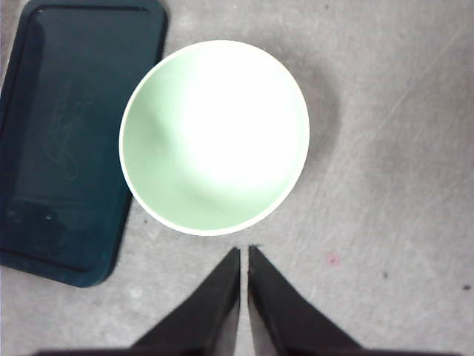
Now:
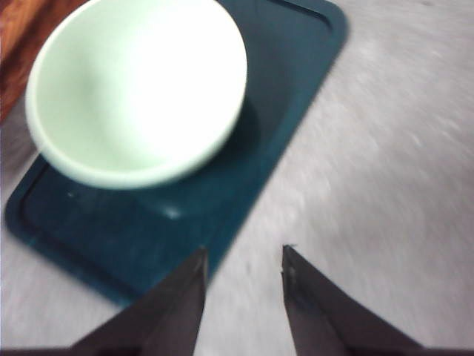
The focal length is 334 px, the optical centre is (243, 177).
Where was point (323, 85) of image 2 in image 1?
hidden
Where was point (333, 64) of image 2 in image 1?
[163, 43]
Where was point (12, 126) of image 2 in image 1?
out of view
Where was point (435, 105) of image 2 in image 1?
hidden
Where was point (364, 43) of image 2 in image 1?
[182, 18]
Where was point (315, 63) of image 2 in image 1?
[147, 48]
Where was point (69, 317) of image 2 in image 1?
[32, 297]
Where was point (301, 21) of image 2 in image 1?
[130, 17]
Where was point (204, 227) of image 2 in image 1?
[102, 201]
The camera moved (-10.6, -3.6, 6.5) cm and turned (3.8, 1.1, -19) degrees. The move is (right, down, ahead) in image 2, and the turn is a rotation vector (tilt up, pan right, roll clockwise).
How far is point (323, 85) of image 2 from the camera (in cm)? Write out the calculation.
Match in image 1: hidden, so can't triangulate
Estimated depth ≈ 24.8 cm
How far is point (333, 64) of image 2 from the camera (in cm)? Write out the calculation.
Match in image 1: (163, 43)
Lens distortion: small
Corrected for the turn = (163, 43) rotated by (-3.8, -1.1, 19) degrees = (202, 48)
Parallax in x = 202 − 333 = -131 px
Pixels from centre = 202 − 243 = -41 px
Depth = (focal length × move right − pixels from centre × move ahead) / parallax = (334 × (-10.6) − (-41) × 6.5) / (-131) = (-3540.4 − (-266.5)) / (-131) = -3273.9 / (-131) = 25.0 cm
